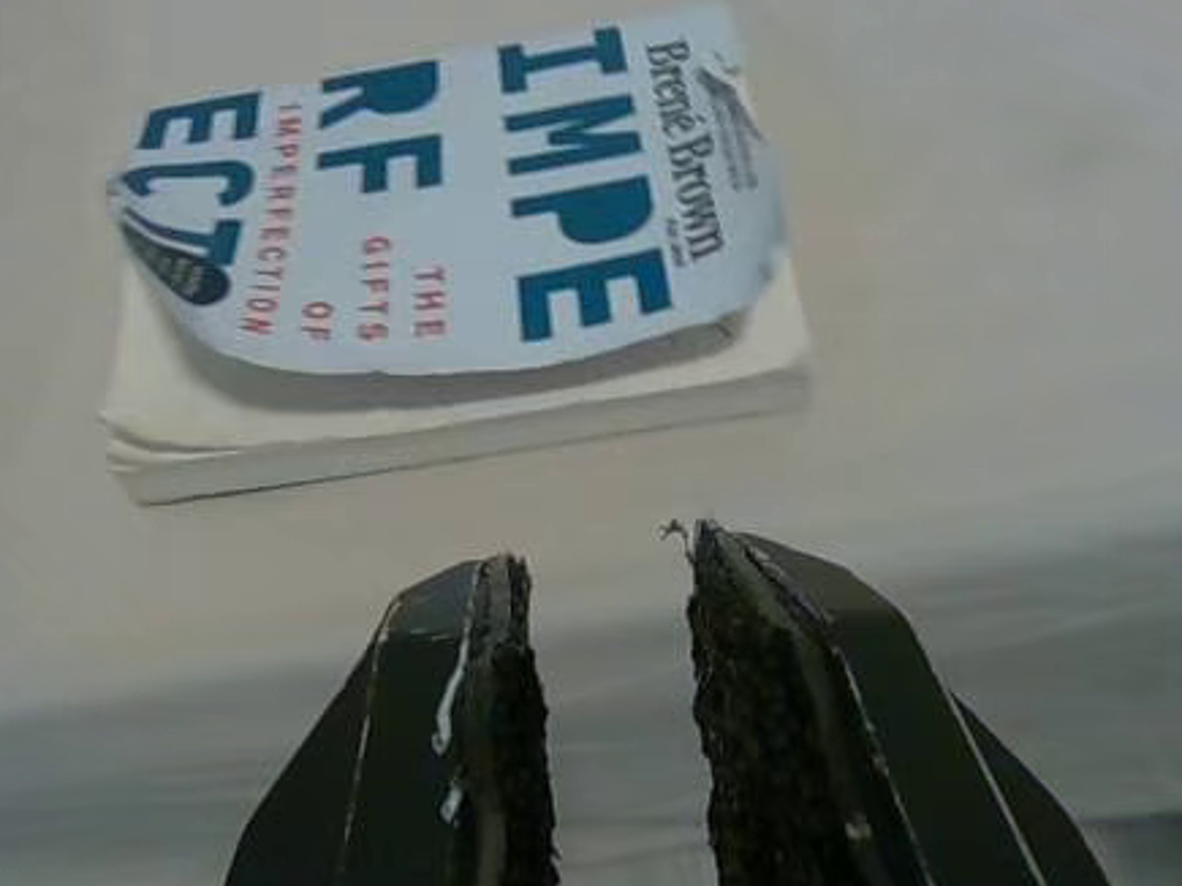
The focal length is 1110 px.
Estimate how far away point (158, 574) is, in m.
0.318
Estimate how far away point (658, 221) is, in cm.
30.4
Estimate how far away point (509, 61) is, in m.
0.348
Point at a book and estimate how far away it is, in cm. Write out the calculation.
Position in the image: (501, 245)
Endpoints: (119, 319), (777, 200)
Span in pixels = √((777 − 119)² + (319 − 200)²) = 669 px
Actual span ≈ 19.7 cm
Depth = focal length × actual span ÷ span in pixels = 1110 × 19.7 ÷ 669 = 32.7 cm
